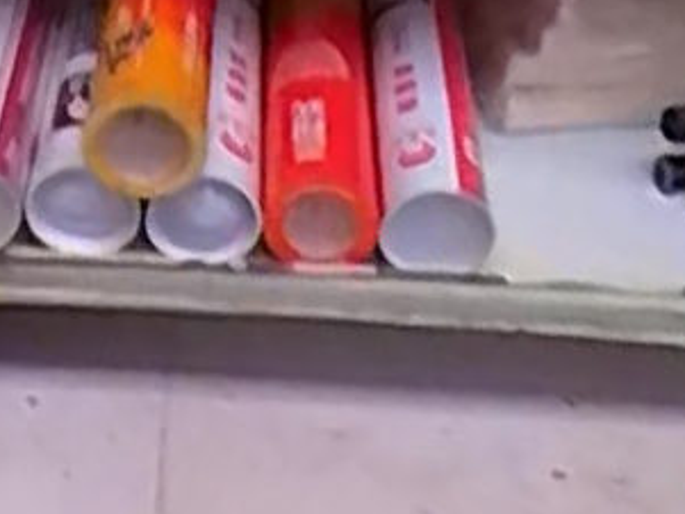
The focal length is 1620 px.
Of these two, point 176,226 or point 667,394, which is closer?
point 176,226

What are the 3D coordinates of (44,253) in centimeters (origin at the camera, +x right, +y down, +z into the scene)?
(-16.4, -0.2, 88.6)

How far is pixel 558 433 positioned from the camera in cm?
99.3

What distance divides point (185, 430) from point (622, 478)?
25.3 cm

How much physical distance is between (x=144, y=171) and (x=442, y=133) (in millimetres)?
170

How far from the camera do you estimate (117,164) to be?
829 millimetres

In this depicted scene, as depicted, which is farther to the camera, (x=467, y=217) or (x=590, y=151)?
(x=590, y=151)

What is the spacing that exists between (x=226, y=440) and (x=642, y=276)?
28.0 cm

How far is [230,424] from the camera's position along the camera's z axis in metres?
0.943

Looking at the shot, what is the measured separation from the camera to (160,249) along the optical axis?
2.943ft

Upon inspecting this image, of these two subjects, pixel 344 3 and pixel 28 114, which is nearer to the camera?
pixel 28 114

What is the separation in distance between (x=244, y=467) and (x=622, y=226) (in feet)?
0.916

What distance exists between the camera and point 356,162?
878 mm

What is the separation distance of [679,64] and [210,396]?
1.176 feet

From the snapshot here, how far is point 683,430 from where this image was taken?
989mm

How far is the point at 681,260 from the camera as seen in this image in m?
0.989

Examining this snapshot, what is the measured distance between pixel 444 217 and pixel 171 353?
207 mm

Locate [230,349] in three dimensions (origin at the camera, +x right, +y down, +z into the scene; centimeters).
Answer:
(-6.9, 5.7, 100.5)

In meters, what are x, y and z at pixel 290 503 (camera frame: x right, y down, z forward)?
(-0.030, 0.139, 0.915)

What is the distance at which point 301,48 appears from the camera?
93.7cm

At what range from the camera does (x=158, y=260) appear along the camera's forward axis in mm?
898
